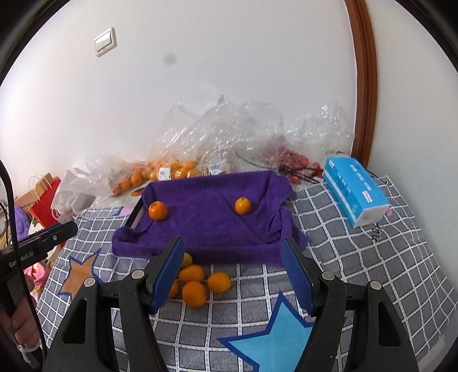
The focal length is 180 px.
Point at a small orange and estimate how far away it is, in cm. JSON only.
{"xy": [158, 211], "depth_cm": 35.2}
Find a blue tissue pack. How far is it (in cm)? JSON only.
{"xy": [360, 197], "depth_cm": 25.2}
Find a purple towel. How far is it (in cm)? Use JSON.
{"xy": [217, 235], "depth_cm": 31.8}
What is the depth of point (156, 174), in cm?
50.3
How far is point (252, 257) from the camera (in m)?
0.257
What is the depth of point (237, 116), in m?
0.337
